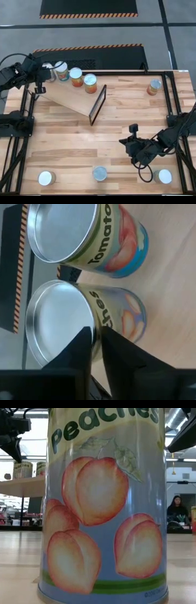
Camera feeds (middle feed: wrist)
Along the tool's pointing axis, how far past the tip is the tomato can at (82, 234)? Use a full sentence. The axial distance from the jaws to the tomato can at (82, 234) is 0.026 m.
